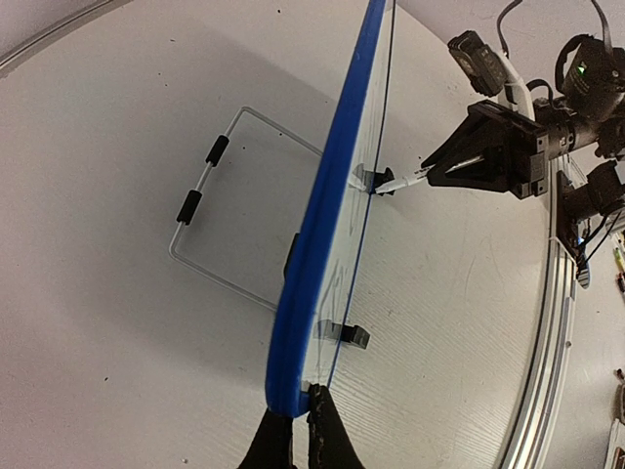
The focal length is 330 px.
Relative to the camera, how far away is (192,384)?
0.214 metres

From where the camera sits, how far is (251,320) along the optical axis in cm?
24.7

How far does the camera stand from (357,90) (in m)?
0.068

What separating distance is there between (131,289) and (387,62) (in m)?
0.447

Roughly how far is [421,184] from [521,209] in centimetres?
23.1

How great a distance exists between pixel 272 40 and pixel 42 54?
27.7 centimetres

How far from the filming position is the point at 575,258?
46.8 cm

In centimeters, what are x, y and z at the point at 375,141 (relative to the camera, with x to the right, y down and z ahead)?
(8.1, -9.9, 36.5)

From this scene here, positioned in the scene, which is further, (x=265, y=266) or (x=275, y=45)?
(x=275, y=45)

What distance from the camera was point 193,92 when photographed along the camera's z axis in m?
0.299

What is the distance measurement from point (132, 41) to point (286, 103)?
0.190 m

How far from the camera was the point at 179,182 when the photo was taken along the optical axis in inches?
10.36

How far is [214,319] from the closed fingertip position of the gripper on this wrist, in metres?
0.160

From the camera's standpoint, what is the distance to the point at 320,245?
0.174 feet

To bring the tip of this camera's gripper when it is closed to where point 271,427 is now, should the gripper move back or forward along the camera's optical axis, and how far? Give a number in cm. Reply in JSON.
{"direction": "back", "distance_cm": 2.5}

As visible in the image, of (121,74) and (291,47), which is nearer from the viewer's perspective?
(121,74)

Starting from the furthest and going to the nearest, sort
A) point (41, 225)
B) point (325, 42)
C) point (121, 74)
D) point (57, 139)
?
point (325, 42), point (121, 74), point (57, 139), point (41, 225)

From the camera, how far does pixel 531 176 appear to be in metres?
0.235

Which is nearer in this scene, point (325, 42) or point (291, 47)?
point (291, 47)

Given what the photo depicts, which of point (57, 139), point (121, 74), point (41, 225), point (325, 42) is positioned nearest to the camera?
point (41, 225)

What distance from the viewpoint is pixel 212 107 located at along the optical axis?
0.986ft

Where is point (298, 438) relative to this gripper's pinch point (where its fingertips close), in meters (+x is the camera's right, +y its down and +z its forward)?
(-0.005, 0.111, 0.129)

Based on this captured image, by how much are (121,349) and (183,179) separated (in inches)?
5.70

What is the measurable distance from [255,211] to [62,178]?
0.560 ft

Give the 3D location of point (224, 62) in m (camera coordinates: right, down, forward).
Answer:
(-0.088, -0.182, 0.327)

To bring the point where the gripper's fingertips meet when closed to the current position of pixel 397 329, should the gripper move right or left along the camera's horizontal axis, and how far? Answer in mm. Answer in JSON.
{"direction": "right", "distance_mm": 87}

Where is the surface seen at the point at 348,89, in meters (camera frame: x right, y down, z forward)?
(0.010, -0.030, 0.068)
